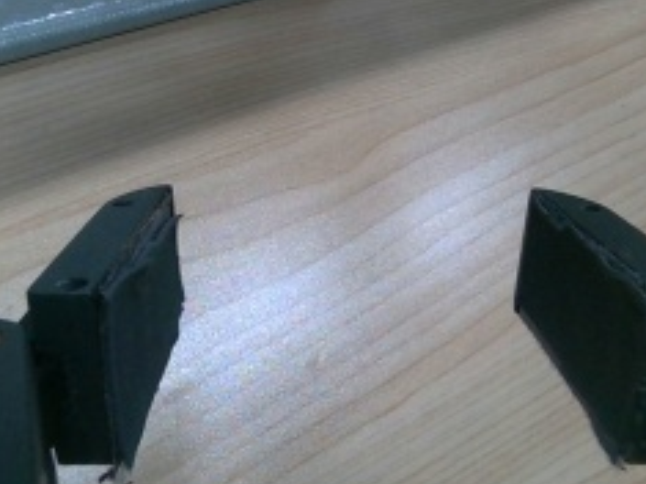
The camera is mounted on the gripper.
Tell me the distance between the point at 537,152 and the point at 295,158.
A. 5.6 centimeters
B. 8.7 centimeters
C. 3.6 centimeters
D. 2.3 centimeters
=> B
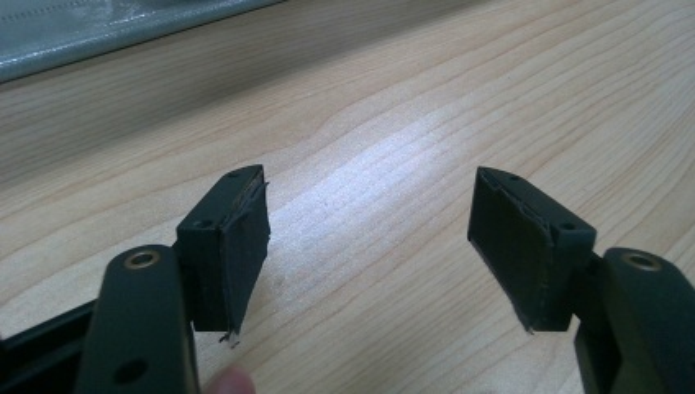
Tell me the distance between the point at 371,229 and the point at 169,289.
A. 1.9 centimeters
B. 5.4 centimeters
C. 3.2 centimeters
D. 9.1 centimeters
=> D
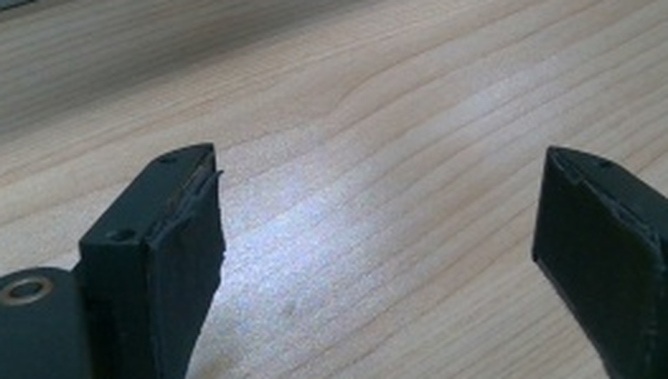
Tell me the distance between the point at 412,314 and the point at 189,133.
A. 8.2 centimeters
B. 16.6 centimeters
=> A
